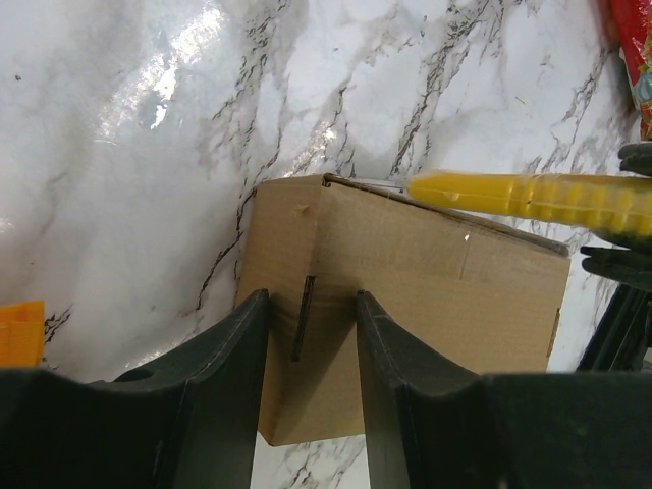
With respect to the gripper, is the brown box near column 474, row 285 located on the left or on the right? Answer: Right.
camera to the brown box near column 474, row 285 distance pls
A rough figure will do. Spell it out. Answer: Eighteen centimetres.
